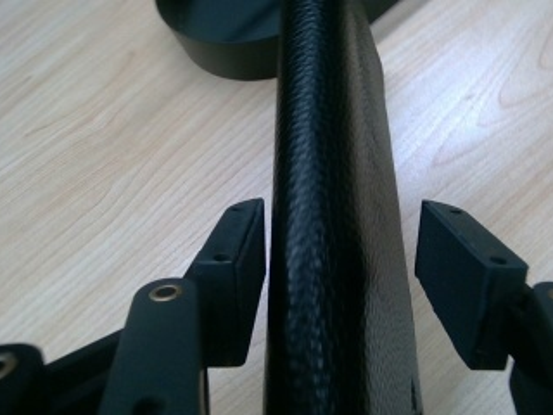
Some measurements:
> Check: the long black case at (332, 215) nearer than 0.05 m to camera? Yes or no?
no
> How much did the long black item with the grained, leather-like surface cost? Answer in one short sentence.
I can't tell its price from the photo.
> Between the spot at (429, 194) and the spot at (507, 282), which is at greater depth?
Measured from the camera, the farther of the spot at (429, 194) and the spot at (507, 282) is the spot at (429, 194).
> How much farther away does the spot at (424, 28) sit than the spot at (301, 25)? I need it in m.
The distance from the camera to the spot at (424, 28) minus the distance to the spot at (301, 25) comes out to 0.094 m.
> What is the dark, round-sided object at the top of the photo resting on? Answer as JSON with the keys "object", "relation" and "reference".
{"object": "dark round-sided object", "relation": "on", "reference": "light wood-grain surface"}
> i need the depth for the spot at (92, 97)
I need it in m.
The distance between the camera and the spot at (92, 97) comes out to 0.278 m.
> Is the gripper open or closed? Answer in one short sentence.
The gripper is open.
